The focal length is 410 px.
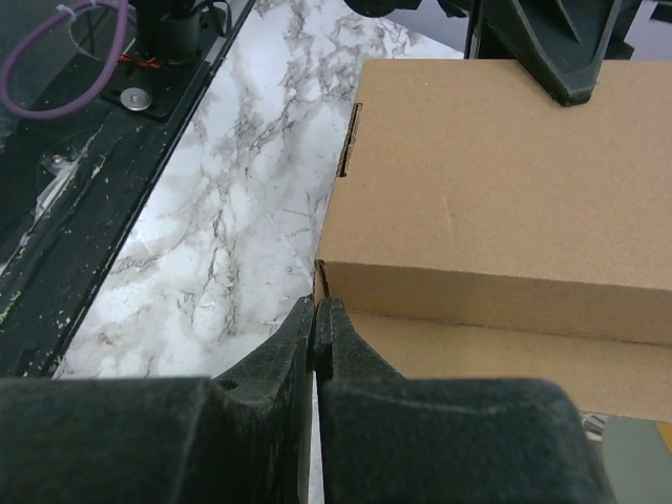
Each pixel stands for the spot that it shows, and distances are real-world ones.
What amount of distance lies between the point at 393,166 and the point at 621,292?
3.50 inches

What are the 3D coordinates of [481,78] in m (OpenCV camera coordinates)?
(0.068, -0.083, 0.193)

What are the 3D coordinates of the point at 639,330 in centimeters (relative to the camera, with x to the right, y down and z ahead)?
(10.2, 2.6, 13.9)

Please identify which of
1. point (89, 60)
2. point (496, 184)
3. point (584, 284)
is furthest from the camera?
point (89, 60)

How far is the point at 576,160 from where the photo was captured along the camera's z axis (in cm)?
15.7

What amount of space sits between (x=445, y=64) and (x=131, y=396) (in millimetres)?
212

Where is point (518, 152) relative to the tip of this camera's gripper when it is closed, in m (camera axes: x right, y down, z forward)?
(0.078, -0.058, 0.013)

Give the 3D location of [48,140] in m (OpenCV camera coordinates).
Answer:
(-0.269, -0.106, 0.380)

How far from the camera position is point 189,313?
354 mm

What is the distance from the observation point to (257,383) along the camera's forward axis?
74 mm

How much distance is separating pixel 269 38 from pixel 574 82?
1.494ft

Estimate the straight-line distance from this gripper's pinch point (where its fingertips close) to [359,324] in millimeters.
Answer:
19

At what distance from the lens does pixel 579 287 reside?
12.9 centimetres

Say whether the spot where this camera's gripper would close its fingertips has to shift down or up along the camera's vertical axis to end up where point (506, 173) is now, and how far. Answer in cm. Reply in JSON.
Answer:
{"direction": "up", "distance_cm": 4.9}

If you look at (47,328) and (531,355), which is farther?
(47,328)

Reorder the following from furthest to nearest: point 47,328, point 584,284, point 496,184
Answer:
point 47,328 > point 496,184 > point 584,284

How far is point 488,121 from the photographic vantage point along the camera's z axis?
17.5 cm

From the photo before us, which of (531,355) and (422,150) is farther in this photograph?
(422,150)

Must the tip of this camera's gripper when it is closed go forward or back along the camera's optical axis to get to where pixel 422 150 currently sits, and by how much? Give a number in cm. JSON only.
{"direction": "forward", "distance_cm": 1.9}

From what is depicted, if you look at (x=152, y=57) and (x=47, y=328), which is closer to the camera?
(x=47, y=328)

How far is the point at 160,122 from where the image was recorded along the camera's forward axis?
42.8 cm

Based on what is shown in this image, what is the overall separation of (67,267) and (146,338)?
90 millimetres

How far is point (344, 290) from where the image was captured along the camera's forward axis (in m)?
0.152

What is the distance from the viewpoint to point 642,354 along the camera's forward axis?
14.1 cm

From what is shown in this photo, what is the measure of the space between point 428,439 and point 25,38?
21.76 inches

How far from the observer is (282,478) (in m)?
0.065

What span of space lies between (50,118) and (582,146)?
0.400 m
